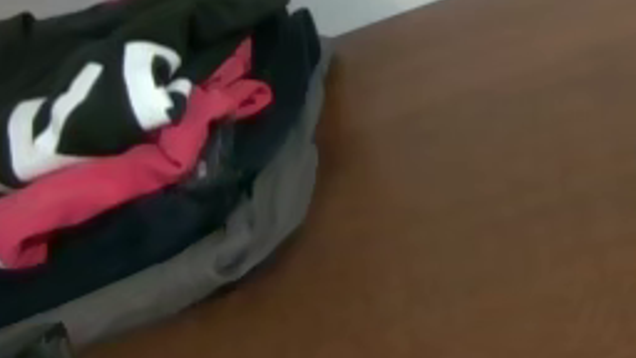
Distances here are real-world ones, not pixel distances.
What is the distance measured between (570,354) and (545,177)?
0.112 meters

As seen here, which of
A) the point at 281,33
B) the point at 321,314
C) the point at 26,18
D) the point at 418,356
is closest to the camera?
the point at 418,356

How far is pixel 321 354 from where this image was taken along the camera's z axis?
1.214 feet

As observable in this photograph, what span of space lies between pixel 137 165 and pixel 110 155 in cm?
1.6

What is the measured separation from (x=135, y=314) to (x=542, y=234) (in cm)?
20.5

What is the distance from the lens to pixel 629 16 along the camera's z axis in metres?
0.477

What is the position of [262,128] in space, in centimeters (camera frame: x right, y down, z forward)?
(-2.9, -2.9, 46.2)

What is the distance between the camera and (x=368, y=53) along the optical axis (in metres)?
0.592

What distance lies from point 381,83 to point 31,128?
21.8 cm

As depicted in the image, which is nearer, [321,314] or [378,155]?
[321,314]

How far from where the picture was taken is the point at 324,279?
41.0cm

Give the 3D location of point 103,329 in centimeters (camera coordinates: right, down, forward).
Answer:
(-10.3, 7.3, 44.0)

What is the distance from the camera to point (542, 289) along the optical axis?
338 millimetres

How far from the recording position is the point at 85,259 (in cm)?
42.9

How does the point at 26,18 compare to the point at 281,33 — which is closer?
the point at 281,33

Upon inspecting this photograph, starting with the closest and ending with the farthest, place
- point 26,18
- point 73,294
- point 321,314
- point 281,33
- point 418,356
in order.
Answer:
point 418,356 → point 321,314 → point 73,294 → point 281,33 → point 26,18

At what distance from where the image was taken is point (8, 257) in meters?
0.423

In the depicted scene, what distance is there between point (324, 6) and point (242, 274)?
11.03 inches

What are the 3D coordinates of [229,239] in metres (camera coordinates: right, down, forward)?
(-0.040, 0.028, 0.411)

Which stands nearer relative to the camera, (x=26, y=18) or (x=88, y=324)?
(x=88, y=324)

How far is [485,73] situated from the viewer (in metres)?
0.498

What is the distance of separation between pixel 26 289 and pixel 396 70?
256 mm

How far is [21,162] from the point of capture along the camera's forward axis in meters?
0.433
